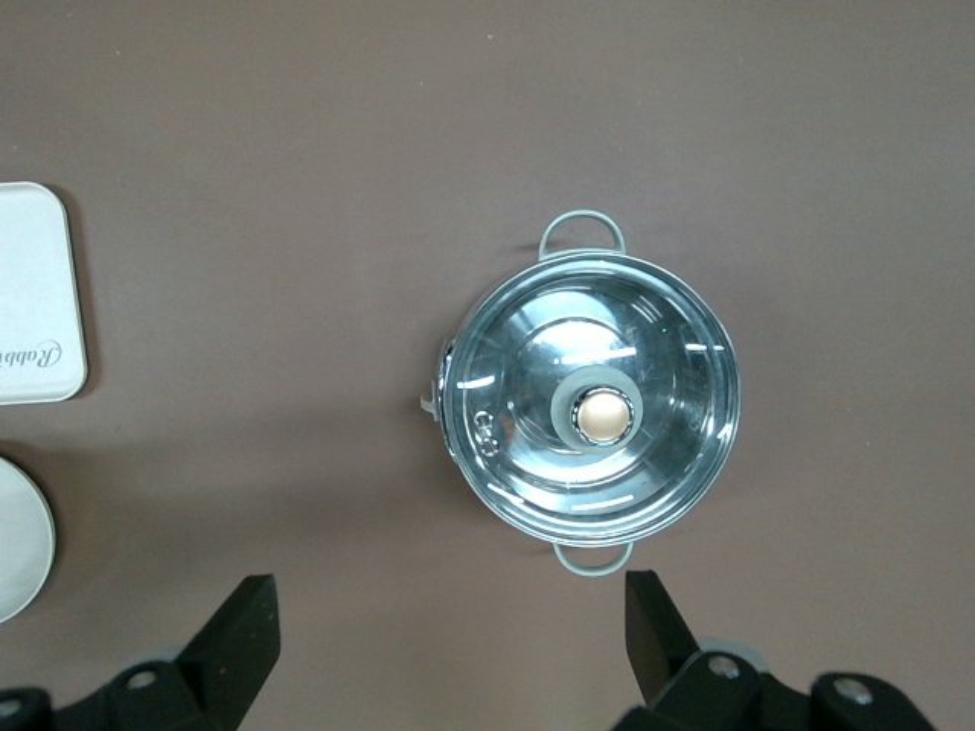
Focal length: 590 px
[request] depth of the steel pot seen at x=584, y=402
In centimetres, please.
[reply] Roughly 42.6 cm.
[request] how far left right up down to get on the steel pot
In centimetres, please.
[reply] 8.0 cm right, 0.4 cm up.
